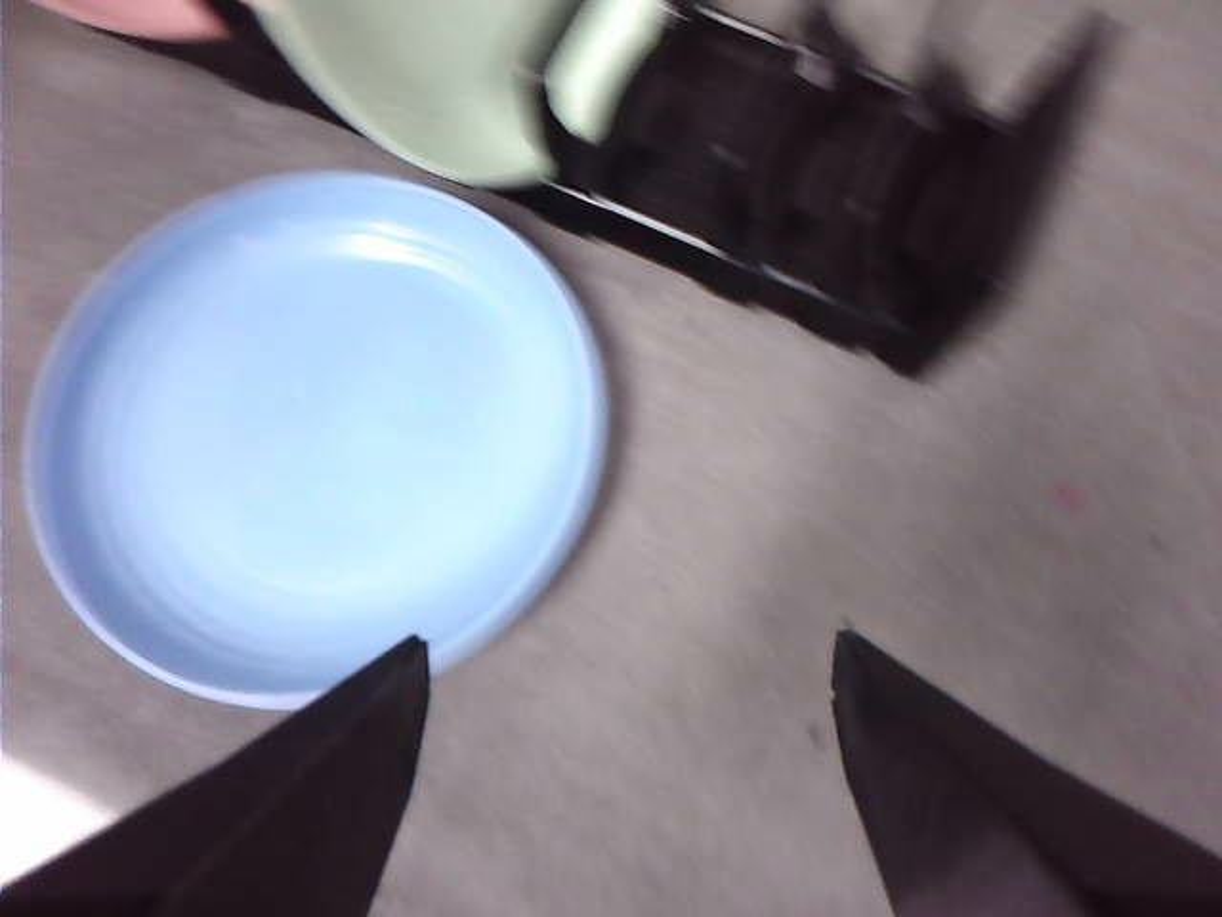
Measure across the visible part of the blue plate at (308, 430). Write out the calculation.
Actual span ≈ 20.7 cm
Opposite edges: (28, 504), (602, 366)
Span in the image = √((602 − 28)² + (504 − 366)²) = 590 px
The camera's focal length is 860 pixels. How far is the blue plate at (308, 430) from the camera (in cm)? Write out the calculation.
Depth = focal length × actual span / span in the image = 860 × 20.7 / 590 = 30.2 cm
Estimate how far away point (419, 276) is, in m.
0.350
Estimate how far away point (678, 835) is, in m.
0.295
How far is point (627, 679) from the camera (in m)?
0.309
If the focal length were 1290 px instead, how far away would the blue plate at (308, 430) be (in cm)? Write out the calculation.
Depth = focal length × actual span / span in the image = 1290 × 20.7 / 590 = 45.3 cm
